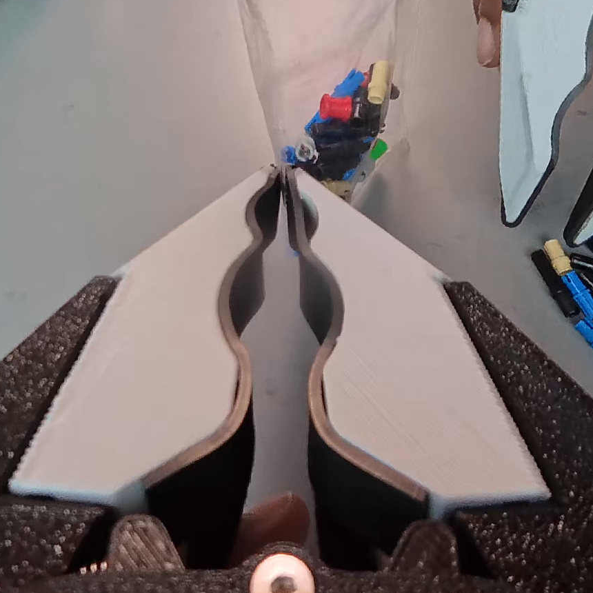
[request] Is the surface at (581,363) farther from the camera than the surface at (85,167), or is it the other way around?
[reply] the surface at (85,167)
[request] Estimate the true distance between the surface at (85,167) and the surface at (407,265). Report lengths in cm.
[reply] 16 cm
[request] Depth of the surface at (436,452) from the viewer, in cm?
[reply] 7 cm
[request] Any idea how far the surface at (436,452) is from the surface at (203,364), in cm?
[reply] 3 cm
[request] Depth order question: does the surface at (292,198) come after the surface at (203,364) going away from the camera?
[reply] yes
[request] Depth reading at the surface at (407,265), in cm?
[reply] 10 cm
